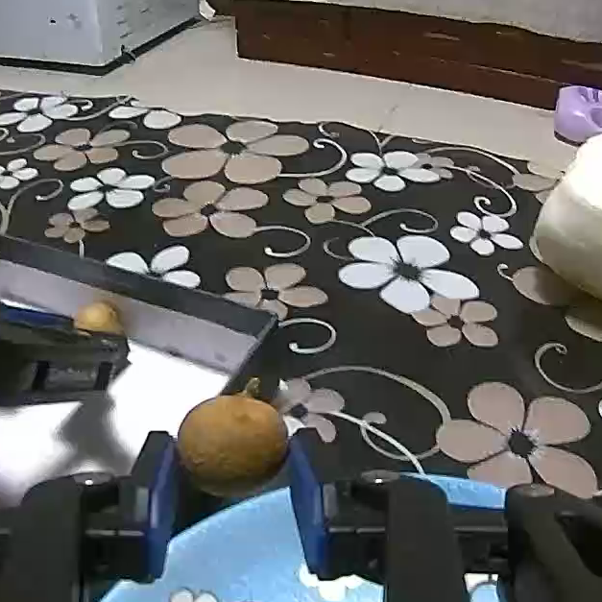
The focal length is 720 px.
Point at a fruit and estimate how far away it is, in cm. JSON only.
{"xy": [234, 435], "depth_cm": 13.6}
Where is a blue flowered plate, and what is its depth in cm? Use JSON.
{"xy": [245, 552], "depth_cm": 22.7}
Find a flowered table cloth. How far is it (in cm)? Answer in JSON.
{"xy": [432, 348], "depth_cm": 33.6}
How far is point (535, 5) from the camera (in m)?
1.475
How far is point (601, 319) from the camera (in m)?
0.343
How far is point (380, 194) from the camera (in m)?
0.453
